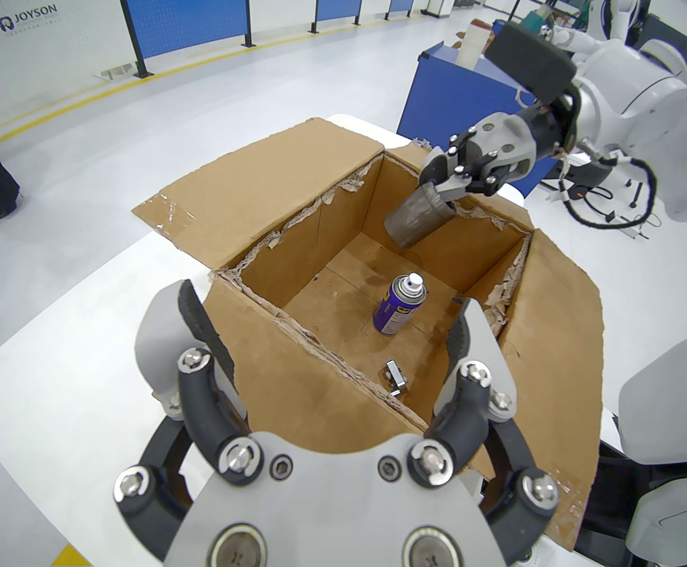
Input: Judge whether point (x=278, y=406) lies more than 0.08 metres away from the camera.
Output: Yes
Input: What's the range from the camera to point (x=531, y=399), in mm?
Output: 195 millimetres
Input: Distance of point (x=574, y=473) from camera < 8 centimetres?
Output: No
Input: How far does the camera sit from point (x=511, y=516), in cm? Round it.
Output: 5 centimetres
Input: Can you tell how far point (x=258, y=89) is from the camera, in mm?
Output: 2325 millimetres
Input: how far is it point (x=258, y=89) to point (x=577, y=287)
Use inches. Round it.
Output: 116 inches
